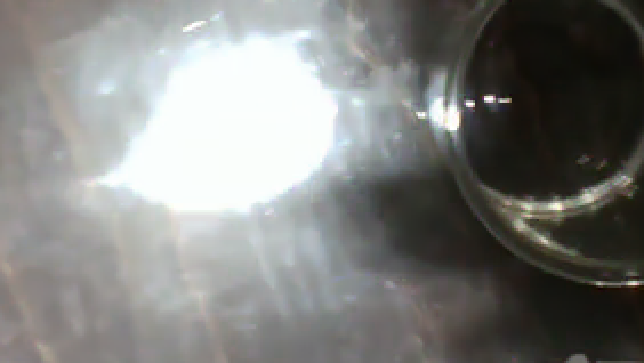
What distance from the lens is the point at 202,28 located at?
351mm

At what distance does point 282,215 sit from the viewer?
0.36 m

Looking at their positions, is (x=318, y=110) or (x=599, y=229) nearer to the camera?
(x=599, y=229)

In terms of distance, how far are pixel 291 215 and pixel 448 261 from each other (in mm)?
57

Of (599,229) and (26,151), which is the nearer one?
(599,229)

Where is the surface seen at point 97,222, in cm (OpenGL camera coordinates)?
(-7.5, -1.4, -35.8)

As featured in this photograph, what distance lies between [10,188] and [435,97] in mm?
146

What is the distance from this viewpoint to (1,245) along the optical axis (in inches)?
14.18

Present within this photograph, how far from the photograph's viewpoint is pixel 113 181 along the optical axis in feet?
1.17

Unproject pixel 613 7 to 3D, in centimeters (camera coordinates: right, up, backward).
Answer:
(9.7, 5.8, -33.6)

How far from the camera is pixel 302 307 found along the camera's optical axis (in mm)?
359

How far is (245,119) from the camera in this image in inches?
13.91

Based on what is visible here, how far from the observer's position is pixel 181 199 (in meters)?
0.36

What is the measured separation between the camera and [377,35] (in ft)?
1.14

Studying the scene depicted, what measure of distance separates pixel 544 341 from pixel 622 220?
7.5cm

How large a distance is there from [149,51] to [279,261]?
0.08 metres

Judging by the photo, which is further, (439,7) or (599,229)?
(439,7)

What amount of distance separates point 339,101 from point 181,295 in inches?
3.37

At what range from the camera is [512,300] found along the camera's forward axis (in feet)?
1.17

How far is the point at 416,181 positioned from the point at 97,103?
110 mm

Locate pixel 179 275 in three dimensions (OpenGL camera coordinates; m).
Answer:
(-0.048, -0.032, -0.360)
